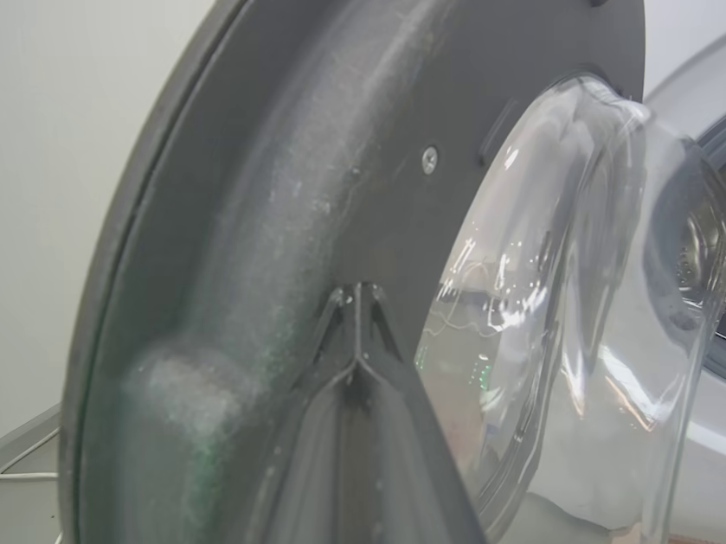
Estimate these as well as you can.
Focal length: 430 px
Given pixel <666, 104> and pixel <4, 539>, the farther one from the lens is pixel <4, 539>.
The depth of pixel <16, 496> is 73 cm.
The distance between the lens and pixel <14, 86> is 64 cm.
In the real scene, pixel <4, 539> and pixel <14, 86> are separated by 72 cm, point to point.
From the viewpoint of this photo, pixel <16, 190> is 68 cm away.
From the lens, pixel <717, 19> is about 35 cm away.
